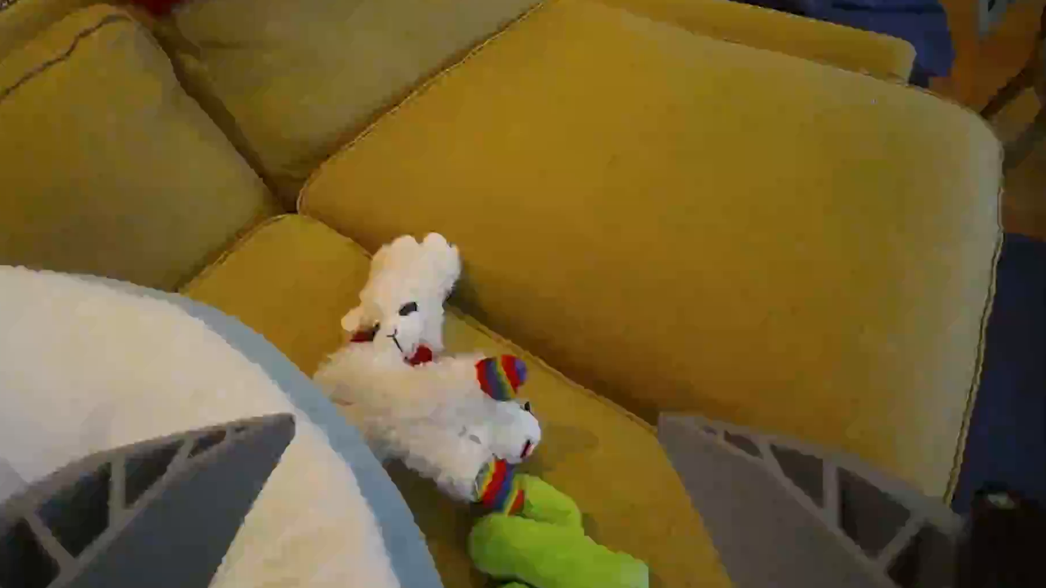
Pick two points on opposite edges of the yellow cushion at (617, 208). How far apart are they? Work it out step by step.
Actual span ≈ 67.7 cm
Opposite edges: (358, 139), (986, 308)
Span in pixels = √((986 - 358)² + (308 - 139)²) = 650 px
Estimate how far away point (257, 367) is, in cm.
23.5
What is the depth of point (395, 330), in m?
0.399
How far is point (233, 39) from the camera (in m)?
0.619
